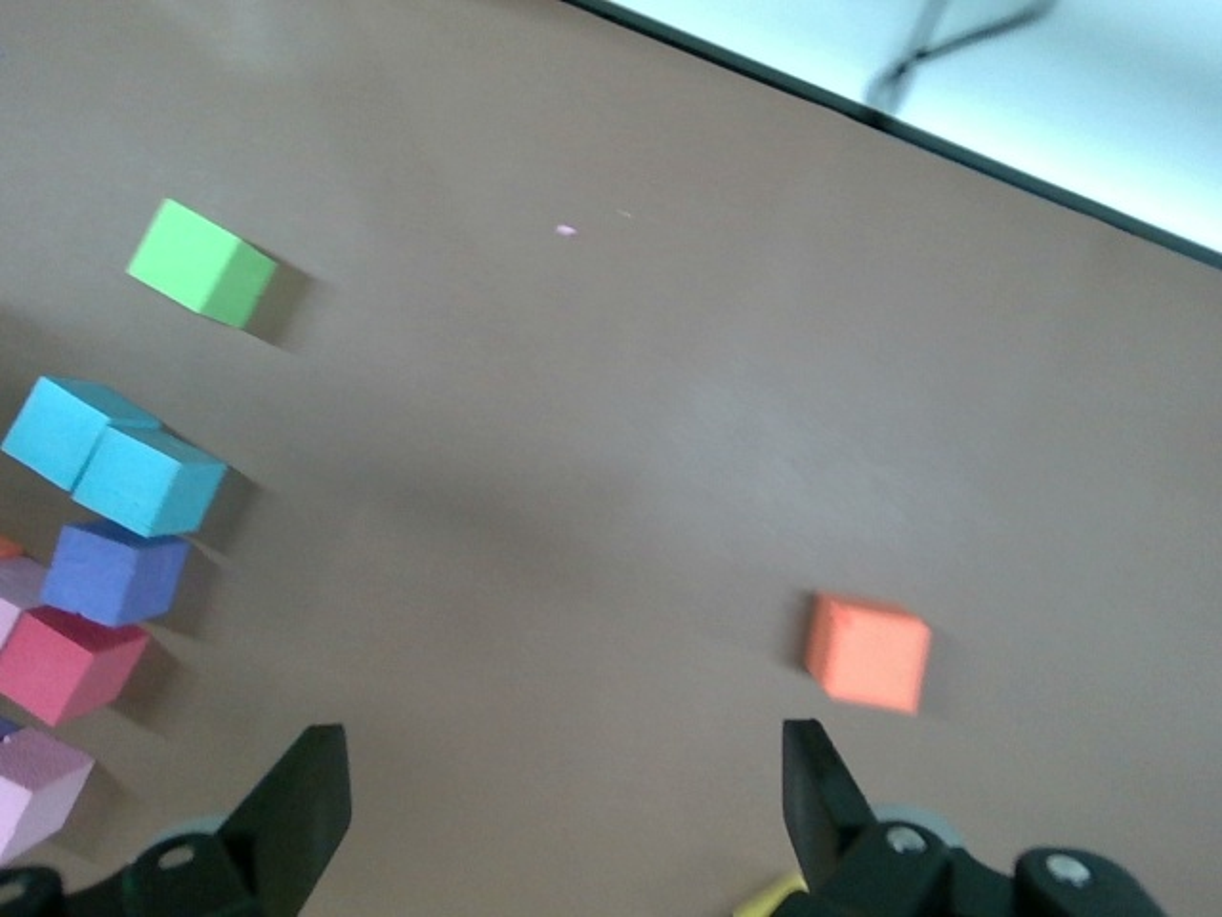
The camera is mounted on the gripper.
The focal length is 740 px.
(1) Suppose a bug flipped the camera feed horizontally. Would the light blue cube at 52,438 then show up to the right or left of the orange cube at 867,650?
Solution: right
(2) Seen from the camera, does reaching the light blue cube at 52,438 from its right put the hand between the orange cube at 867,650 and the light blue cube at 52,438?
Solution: yes
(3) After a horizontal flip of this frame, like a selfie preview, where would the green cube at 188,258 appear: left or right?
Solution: right
